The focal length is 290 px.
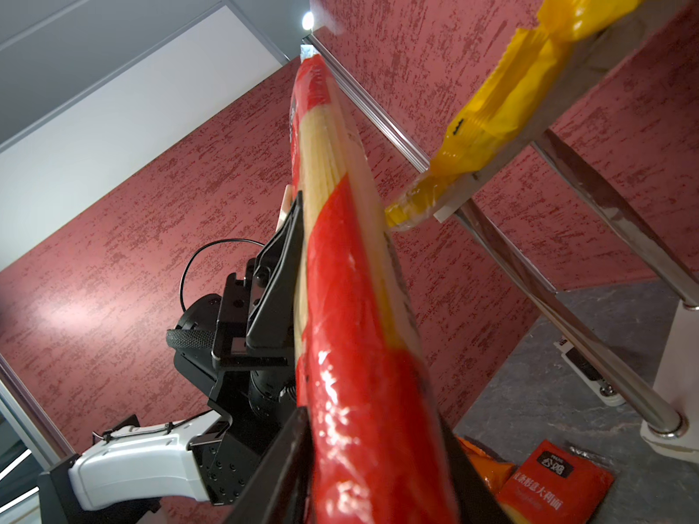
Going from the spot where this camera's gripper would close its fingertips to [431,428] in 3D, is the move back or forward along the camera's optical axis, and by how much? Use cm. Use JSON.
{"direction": "back", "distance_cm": 3.5}

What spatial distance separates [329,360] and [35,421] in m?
0.89

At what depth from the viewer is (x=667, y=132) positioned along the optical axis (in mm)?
369

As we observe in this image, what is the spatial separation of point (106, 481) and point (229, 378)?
0.19 m

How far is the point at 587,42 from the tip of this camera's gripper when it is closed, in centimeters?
16.1

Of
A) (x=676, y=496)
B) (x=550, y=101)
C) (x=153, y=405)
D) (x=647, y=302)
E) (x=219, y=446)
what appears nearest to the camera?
(x=550, y=101)

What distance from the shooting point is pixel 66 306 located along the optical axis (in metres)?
0.69

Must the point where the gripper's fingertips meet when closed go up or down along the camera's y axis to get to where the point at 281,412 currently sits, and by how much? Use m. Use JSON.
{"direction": "down", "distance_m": 0.060}

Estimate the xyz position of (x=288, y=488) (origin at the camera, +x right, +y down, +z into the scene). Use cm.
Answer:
(-1.3, 4.7, 6.7)

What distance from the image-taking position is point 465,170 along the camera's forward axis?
0.586 feet

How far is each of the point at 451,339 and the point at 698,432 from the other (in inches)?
19.94

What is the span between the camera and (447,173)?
182 mm

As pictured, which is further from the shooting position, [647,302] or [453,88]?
[453,88]

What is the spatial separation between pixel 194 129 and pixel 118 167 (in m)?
0.20

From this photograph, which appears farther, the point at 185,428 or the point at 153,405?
the point at 153,405

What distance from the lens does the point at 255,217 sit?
0.76 m

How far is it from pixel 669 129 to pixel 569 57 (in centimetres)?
42.6

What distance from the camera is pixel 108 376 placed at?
67.0cm

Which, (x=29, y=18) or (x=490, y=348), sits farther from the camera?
(x=29, y=18)

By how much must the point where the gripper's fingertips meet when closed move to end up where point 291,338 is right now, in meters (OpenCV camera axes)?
(-0.036, -0.007, 0.077)

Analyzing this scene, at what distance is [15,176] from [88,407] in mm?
553

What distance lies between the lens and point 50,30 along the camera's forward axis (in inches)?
50.65

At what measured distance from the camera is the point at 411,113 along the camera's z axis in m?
0.73

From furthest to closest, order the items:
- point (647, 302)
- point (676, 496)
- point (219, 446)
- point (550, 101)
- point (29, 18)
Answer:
point (29, 18) → point (647, 302) → point (676, 496) → point (219, 446) → point (550, 101)

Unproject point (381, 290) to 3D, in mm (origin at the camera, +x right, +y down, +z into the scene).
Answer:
(8, 7, 74)

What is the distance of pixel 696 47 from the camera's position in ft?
0.99

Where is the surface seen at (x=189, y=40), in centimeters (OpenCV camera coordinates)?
(-45.3, -59.4, 84.9)
